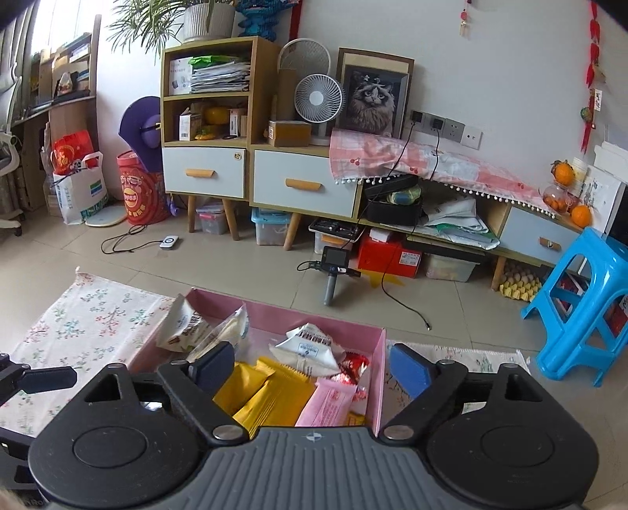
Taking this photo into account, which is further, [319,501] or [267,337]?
[267,337]

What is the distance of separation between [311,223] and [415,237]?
38.5cm

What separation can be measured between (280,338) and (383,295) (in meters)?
0.692

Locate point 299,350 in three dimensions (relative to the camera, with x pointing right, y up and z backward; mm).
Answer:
(-16, -76, -294)

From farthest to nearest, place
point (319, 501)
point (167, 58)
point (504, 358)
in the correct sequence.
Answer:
point (167, 58) > point (504, 358) > point (319, 501)

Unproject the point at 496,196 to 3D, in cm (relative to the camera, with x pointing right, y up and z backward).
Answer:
(62.3, 27.8, -83.8)

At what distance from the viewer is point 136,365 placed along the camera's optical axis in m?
0.257

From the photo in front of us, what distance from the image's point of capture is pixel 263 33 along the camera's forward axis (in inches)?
31.55

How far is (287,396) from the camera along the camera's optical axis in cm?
25.1

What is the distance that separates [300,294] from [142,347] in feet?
2.303

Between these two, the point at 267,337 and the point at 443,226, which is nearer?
the point at 267,337

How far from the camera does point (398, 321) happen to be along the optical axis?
901mm

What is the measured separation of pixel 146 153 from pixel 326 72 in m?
0.809

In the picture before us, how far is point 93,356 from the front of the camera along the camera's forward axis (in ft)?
0.965

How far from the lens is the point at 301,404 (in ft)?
0.820

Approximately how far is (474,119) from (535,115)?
309 millimetres

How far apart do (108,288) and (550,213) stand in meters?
1.298

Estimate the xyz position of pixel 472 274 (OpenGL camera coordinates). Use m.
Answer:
(0.685, 0.013, -1.147)

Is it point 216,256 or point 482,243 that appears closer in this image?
point 482,243

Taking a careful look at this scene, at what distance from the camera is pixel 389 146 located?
898 millimetres

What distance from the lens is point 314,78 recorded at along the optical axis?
85.1 cm

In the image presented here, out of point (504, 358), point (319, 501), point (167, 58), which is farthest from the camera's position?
point (167, 58)

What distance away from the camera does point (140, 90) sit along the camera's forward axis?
1052mm
